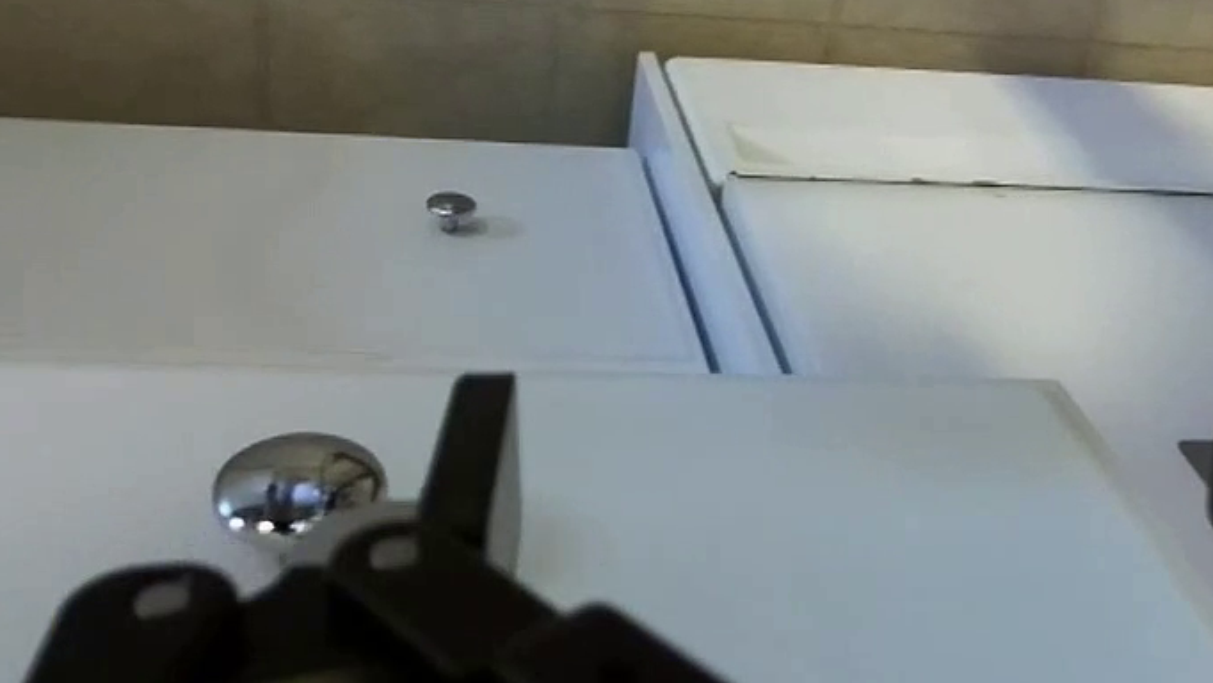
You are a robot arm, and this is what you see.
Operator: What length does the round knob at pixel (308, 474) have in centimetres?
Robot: 2.9 centimeters.
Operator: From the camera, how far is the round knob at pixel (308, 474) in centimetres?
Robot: 23.7 centimeters.
